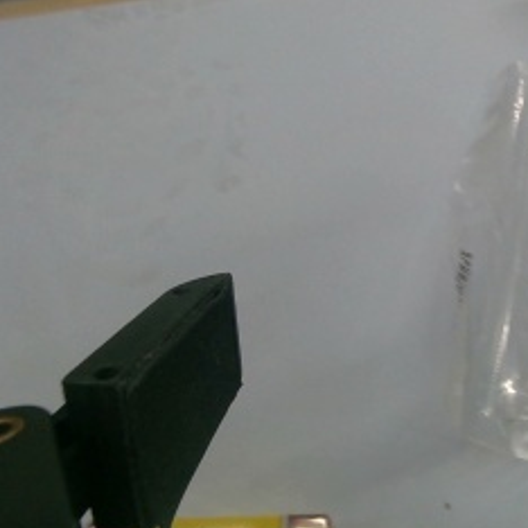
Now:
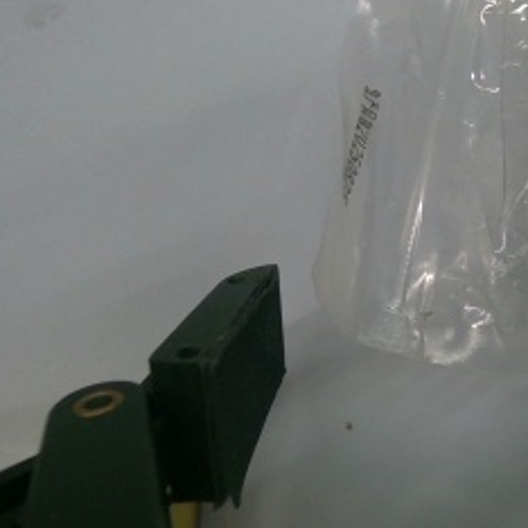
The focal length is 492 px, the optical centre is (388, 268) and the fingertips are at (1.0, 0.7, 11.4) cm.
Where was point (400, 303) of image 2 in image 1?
[491, 411]
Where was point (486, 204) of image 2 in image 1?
out of view
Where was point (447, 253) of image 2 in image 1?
[525, 375]
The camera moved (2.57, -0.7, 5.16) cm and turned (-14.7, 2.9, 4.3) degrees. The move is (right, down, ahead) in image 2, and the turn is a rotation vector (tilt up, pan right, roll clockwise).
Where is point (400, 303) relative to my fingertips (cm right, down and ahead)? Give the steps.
Match in image 1: (491, 411)
Lens distortion: small
With the camera's turn undone = (491, 411) rotated by (14.7, -2.9, -4.3) degrees = (467, 274)
Shift in x = 467 - 400 = 67 px
Pixels from centre = 467 - 388 = 79 px
Depth = (focal length × move right - pixels from centre × move ahead) / shift = (492 × 2.57 - 79 × 5.16) / 67 = (1264.44 - 407.64) / 67 = 856.8 / 67 = 12.8 cm
Right of the camera = (x - centre x) × depth / focal length = (400 - 388) × 12.8 / 492 = 0.3 cm
Down from the camera = (y - centre y) × depth / focal length = (303 - 268) × 12.8 / 492 = 0.9 cm
From the fingertips = (right, down, depth) - fingertips = (0.3, 0.9, 12.8) - (1.0, 0.7, 11.4) = (-0.7, 0.2, 1.4) cm
Would closing now pinch that exact spot? maybe
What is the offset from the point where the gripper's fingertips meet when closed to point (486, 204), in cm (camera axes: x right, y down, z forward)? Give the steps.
Match in image 1: out of view, so can't triangulate
Depth by eye ≈ 13.8 cm
Right of the camera = (x - centre x) × depth / focal length = (486 - 388) × 13.8 / 492 = 2.7 cm
Down from the camera = (y - centre y) × depth / focal length = (204 - 268) × 13.8 / 492 = -1.8 cm
From the fingertips = (right, down, depth) - fingertips = (2.7, -1.8, 13.8) - (1.0, 0.7, 11.4) = (1.7, -2.5, 2.4) cm
Would closing now pinch that exact spot? no
